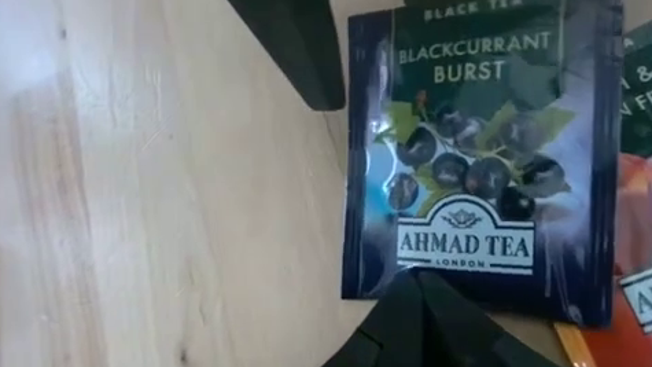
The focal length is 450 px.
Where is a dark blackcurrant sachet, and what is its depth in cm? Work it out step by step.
Position in the image: (485, 74)
Edges: (348, 145), (617, 152)
Span in the image = √((617 − 348)² + (152 − 145)²) = 269 px
Physical span ≈ 6.2 cm
Depth = focal length × physical span / span in the image = 450 × 6.2 / 269 = 10.4 cm
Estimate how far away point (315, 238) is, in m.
0.125
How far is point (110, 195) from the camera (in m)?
0.154
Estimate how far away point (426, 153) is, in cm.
10.7
